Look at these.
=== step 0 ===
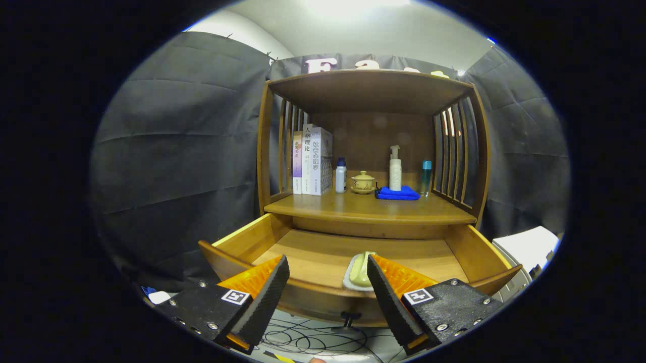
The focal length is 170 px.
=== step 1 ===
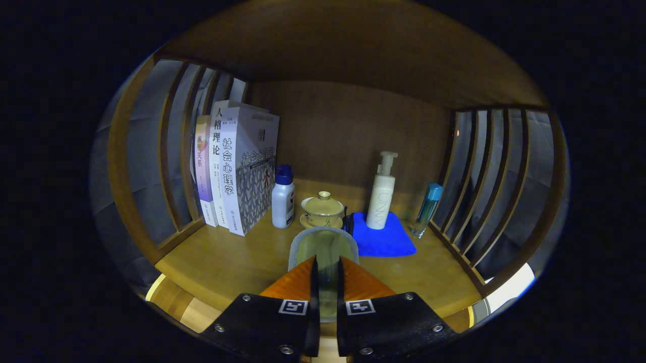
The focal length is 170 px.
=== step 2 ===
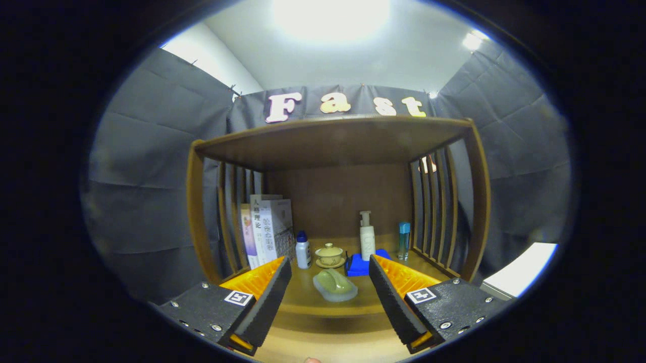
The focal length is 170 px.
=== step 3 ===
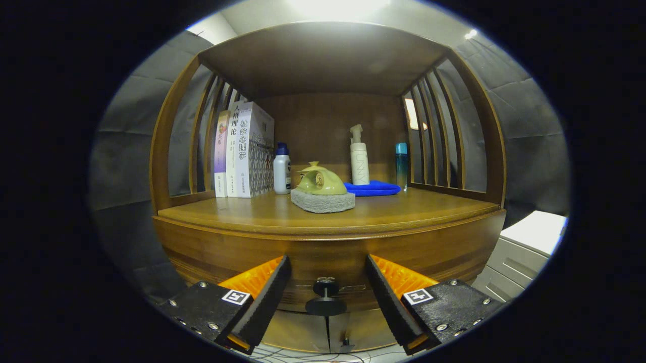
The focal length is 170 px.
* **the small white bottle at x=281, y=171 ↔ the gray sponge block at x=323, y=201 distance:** 208 millimeters
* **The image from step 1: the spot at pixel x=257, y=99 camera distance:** 335 millimeters
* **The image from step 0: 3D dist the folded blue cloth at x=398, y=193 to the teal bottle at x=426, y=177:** 150 millimeters
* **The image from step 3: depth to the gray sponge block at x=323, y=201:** 207 millimeters
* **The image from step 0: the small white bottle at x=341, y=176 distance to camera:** 567 millimeters
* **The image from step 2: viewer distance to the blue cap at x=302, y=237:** 453 millimeters
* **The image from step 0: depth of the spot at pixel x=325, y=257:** 365 millimeters
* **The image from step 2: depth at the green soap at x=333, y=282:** 304 millimeters
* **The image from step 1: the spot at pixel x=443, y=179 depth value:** 351 millimeters
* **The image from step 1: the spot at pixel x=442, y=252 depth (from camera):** 263 millimeters
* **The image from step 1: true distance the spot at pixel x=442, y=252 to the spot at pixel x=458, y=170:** 221 millimeters
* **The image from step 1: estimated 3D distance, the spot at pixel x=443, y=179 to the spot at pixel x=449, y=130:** 152 millimeters
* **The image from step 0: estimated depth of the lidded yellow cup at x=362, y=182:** 554 millimeters
